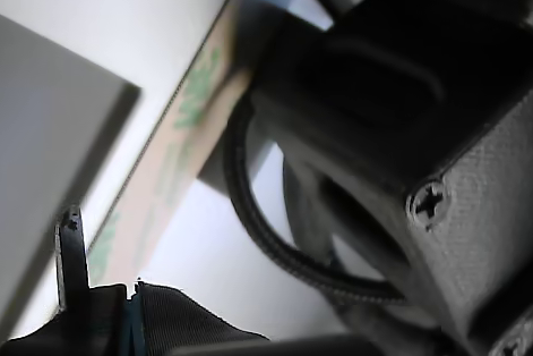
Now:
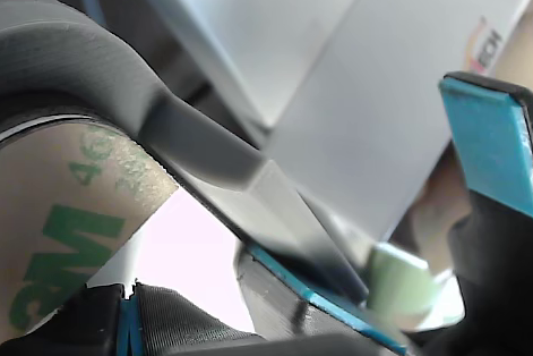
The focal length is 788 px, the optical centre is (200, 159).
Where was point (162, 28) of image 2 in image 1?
out of view
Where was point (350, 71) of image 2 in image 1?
out of view
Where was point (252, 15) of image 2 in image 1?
out of view
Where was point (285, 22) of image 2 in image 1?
out of view
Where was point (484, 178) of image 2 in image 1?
out of view
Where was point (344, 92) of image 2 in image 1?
out of view
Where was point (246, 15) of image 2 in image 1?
out of view
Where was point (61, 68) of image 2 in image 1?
out of view
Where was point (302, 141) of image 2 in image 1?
out of view
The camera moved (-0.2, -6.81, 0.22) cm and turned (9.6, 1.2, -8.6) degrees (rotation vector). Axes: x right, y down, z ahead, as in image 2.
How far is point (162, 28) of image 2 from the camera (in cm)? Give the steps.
Match in image 1: out of view, so can't triangulate
Depth ≈ 31.1 cm
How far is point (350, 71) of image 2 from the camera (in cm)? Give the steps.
Match in image 1: out of view, so can't triangulate
Depth ≈ 34.1 cm
